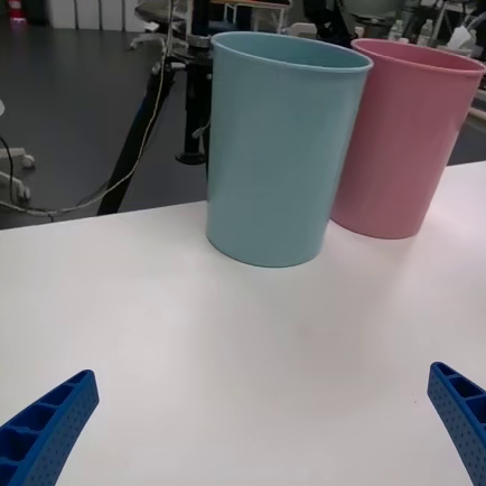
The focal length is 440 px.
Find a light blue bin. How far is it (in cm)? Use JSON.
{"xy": [280, 130], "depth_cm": 40.8}
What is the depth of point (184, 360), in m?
0.371
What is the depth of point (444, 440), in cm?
33.1
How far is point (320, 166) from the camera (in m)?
0.441
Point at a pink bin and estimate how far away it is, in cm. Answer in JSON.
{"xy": [409, 117], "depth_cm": 49.5}
